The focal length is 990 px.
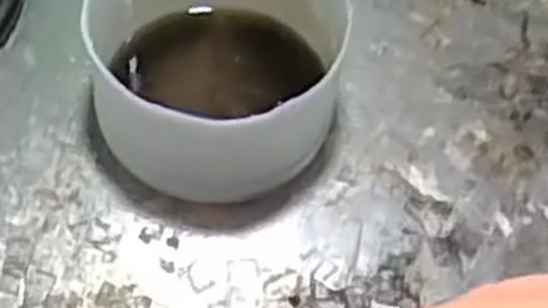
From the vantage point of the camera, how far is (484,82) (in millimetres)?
407

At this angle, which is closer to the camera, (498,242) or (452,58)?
(498,242)

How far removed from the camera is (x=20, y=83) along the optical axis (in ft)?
1.280

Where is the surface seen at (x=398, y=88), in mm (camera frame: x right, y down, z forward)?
(49, -26, 402)

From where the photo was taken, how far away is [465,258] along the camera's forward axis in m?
0.366

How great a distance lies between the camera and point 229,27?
1.297 ft

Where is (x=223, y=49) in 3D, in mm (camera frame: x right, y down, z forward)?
(-20, -42, 393)

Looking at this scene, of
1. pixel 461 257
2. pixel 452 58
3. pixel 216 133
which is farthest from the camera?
pixel 452 58

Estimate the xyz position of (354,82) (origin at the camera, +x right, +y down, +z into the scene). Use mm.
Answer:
(32, -29, 403)

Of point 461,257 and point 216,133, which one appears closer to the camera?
point 216,133

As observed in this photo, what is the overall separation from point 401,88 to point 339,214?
0.207 ft

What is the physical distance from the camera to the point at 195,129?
33.2 cm

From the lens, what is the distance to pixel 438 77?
1.337ft

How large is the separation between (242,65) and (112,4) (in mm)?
62

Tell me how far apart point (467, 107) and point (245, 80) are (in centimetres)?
8.9

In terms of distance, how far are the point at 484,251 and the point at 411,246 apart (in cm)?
2.6

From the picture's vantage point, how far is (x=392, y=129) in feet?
1.288

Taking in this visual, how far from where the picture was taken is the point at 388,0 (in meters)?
0.423

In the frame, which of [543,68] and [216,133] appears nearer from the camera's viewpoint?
[216,133]

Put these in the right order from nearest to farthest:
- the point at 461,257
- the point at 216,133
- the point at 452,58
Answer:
the point at 216,133
the point at 461,257
the point at 452,58

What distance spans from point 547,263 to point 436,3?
12.2 cm

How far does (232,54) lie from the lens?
393mm

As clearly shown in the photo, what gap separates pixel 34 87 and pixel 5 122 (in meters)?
0.020
